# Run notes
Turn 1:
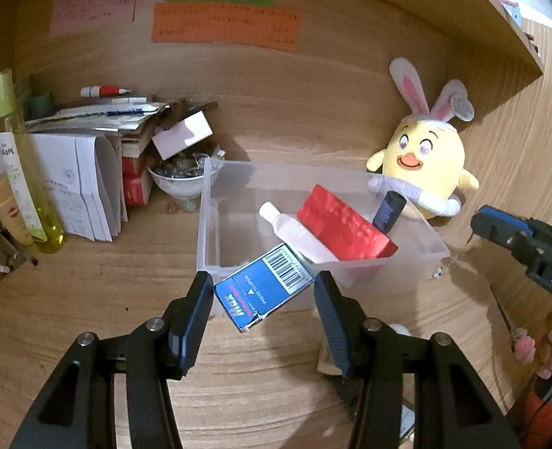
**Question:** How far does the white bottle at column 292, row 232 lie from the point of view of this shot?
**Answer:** 11.6 inches

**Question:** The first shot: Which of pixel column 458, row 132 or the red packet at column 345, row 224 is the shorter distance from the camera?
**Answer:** the red packet at column 345, row 224

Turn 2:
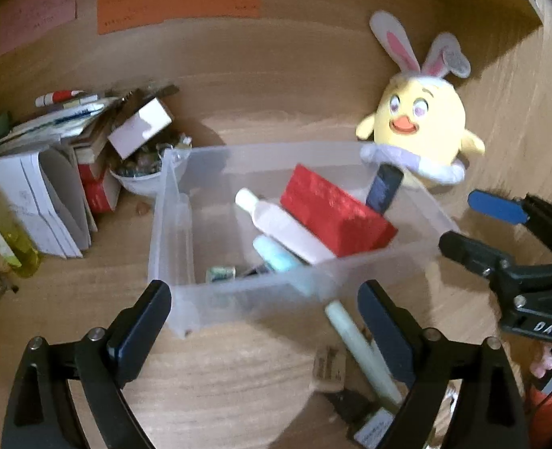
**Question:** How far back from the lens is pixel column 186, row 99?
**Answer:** 11.2 inches

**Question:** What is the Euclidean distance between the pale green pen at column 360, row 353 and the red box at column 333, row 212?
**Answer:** 5.4 inches

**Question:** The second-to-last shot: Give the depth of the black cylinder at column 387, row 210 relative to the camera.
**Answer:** 10.0 inches

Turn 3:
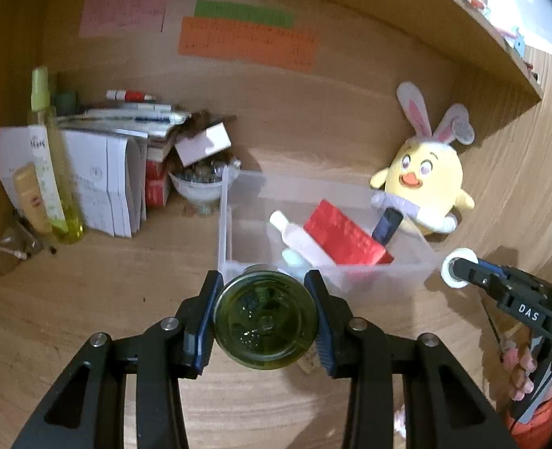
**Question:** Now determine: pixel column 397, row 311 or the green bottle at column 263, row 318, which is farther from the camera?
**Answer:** pixel column 397, row 311

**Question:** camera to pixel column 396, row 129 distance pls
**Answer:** 16.6 inches

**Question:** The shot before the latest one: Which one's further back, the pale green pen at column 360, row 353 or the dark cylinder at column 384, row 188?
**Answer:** the dark cylinder

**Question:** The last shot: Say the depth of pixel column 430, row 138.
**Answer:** 14.4 inches

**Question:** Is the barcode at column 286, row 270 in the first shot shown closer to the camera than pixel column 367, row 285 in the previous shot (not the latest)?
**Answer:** no

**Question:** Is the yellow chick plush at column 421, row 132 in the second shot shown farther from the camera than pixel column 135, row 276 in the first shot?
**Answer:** yes

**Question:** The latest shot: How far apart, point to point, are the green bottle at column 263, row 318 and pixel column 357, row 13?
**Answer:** 17.1 inches

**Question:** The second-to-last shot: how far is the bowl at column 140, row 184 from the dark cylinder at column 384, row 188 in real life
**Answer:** 9.9 inches

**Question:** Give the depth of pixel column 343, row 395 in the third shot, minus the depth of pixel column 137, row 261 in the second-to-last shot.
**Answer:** -1.4 inches

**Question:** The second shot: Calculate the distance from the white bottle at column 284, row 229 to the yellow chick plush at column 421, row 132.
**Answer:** 8.9 inches

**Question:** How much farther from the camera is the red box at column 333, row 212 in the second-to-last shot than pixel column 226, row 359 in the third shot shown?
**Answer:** 1.8 inches

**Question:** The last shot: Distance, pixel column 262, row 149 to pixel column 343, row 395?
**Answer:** 14.8 inches

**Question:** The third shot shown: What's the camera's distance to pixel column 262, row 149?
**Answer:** 16.1 inches

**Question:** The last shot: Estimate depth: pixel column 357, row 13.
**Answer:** 10.6 inches

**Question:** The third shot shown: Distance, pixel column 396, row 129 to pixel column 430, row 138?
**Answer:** 3.0 inches

